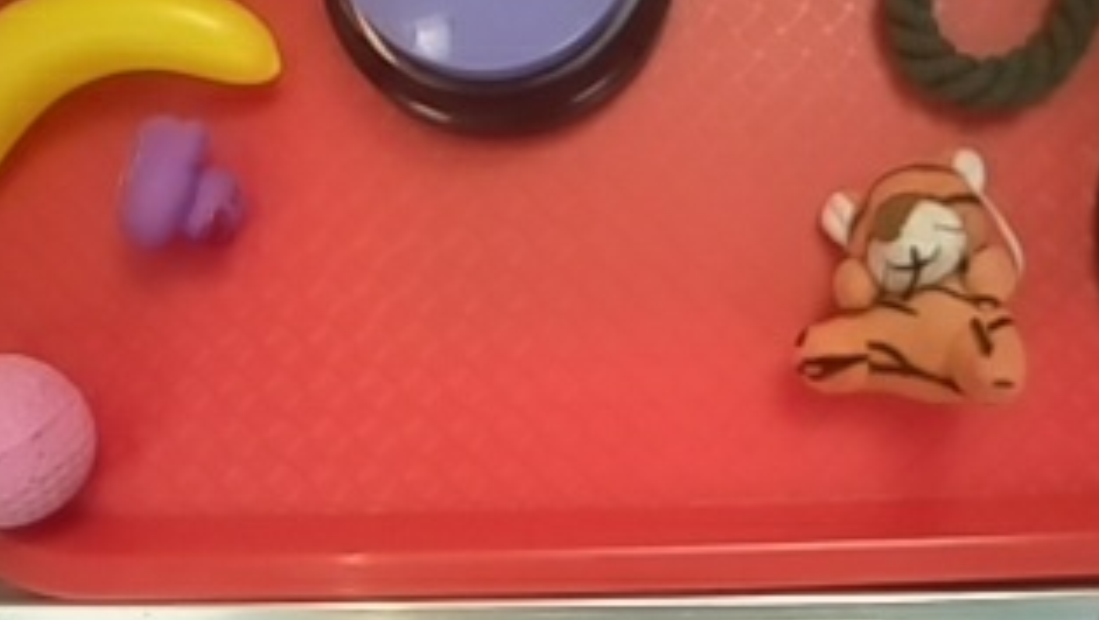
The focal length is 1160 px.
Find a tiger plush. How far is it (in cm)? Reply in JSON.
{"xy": [922, 327], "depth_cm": 26.5}
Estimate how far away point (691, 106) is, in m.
0.291
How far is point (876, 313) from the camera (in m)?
0.270
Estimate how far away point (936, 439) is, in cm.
29.1
